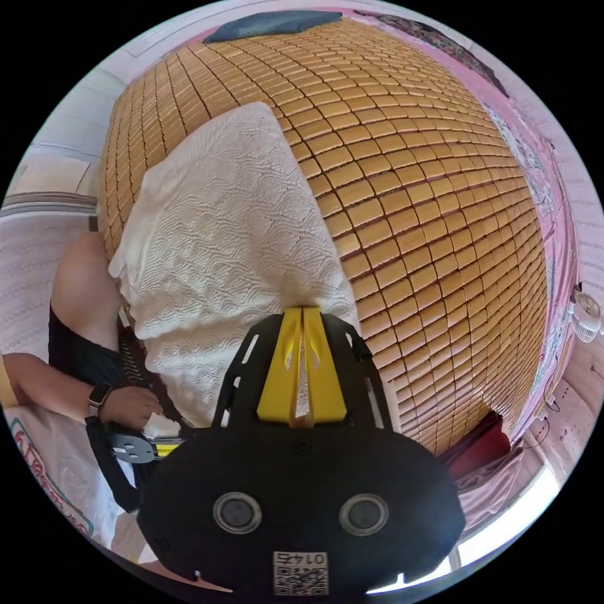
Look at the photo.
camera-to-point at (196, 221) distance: 10.6 cm.
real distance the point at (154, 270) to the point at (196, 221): 5.6 cm.
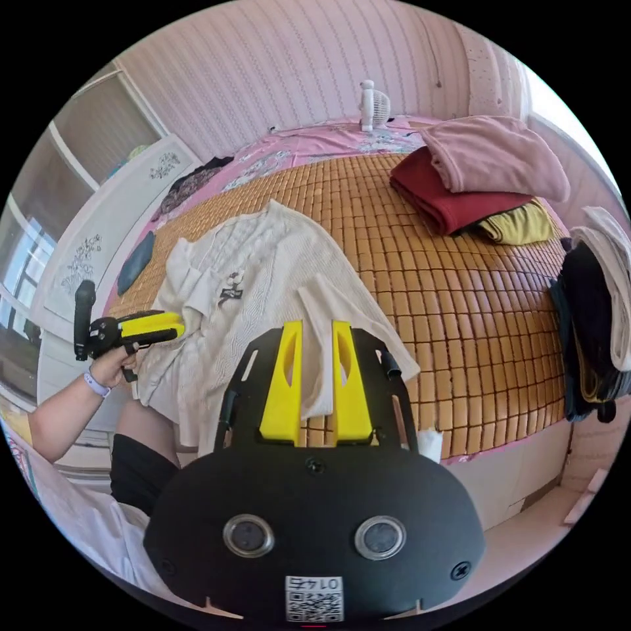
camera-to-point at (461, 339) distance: 20.6 cm.
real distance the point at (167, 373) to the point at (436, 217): 59.1 cm.
